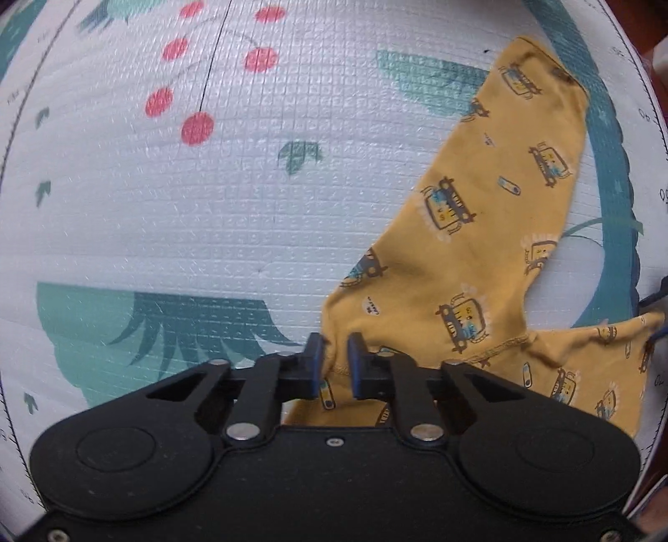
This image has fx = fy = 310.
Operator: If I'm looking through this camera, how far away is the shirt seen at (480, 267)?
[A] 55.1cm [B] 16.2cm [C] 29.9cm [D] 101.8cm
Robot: B
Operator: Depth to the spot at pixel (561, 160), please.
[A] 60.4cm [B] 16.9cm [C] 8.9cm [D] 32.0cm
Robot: B
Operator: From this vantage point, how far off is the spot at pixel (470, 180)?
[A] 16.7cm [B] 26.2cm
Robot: A
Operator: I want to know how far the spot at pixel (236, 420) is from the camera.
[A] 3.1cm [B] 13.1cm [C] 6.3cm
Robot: C
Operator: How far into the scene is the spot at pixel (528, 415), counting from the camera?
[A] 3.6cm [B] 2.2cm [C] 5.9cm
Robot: C
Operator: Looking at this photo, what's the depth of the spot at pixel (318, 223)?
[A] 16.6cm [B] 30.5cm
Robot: A
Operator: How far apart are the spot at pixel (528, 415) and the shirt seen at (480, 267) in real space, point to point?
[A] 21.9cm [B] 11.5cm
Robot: B
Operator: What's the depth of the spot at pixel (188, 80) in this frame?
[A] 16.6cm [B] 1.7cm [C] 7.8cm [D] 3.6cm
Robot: A
